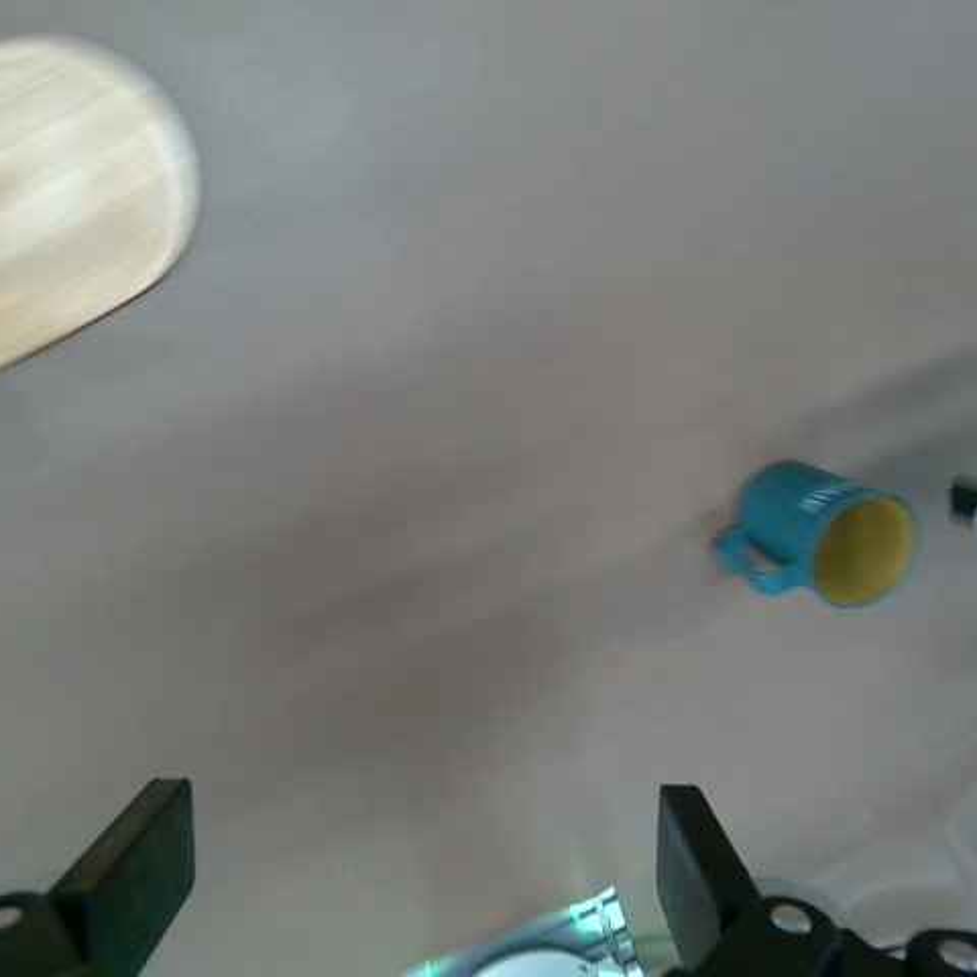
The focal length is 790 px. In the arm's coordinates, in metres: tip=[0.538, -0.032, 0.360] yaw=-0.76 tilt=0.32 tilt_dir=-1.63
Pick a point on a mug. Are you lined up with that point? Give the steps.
Mug: at (790, 530)
Where the gripper would land: (342, 416)
Error right in the picture ≈ 0.284 m
Error up in the picture ≈ -0.080 m
Picture right, in the arm's axes = (cos(yaw), sin(yaw)) = (cos(-0.76), sin(-0.76)) = (0.725, -0.689)
Picture up, in the arm's axes = (-sin(yaw), cos(yaw)) = (0.689, 0.725)
Move = error right · picture right + error up · picture up = 0.284 · (0.725, -0.689) + (-0.080) · (0.689, 0.725) = (0.151, -0.254) m
Goal = tip + move = (0.538, -0.032) + (0.151, -0.254) = (0.689, -0.286) m
Distance to move = √(0.151² + (-0.254)²) = 0.295 m
Lined up (within 0.02 m)? 0.295 ≥ 0.02, so no
